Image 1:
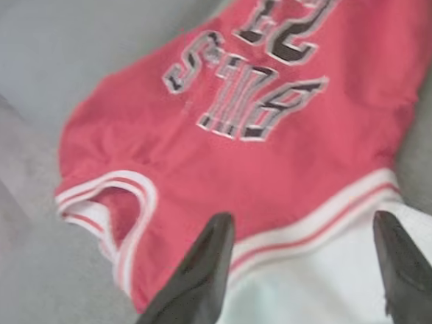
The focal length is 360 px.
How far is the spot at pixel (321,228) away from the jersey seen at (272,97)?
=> ~10.6 cm
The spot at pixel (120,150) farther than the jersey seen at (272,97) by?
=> ~7.0 cm
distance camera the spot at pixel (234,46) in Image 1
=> ~30.6 cm
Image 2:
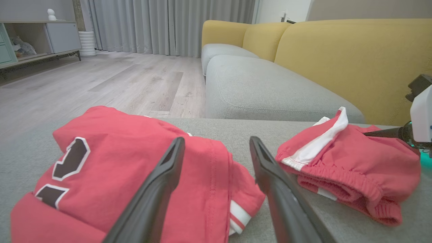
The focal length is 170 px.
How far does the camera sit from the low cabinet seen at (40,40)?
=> ~167.9 cm
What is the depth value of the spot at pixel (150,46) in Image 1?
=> ~56.8 cm
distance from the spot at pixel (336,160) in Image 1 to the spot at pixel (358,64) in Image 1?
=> ~7.0 cm
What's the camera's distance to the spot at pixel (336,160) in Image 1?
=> ~18.9 cm
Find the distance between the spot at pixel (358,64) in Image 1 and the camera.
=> ~21.5 cm
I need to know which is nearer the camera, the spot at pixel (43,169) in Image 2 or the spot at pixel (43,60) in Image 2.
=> the spot at pixel (43,169) in Image 2
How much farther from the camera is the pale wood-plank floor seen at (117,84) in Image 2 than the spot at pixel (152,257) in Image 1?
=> 134.5 cm
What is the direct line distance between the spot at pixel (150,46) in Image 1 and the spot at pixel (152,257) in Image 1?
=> ~42.0 cm
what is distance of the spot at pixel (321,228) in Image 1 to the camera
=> ~17.1 cm
